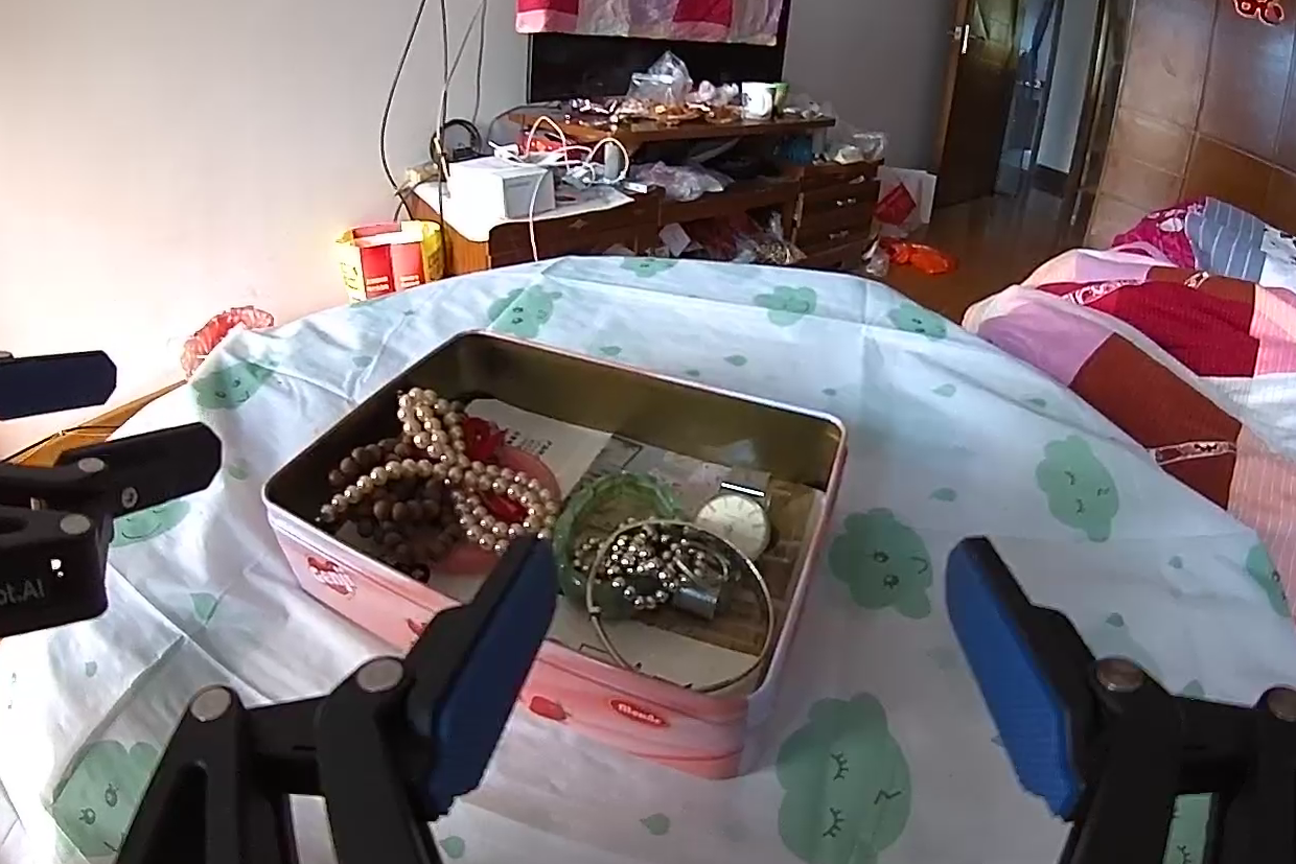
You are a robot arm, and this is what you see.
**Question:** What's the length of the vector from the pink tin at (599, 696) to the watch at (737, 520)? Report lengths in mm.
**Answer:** Roughly 97mm in a straight line.

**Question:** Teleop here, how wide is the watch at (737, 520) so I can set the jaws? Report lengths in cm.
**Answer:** 2.5cm

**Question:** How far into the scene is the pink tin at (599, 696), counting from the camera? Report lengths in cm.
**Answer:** About 15.9cm from the camera.

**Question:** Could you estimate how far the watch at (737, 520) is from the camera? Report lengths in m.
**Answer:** The depth is 0.243m.

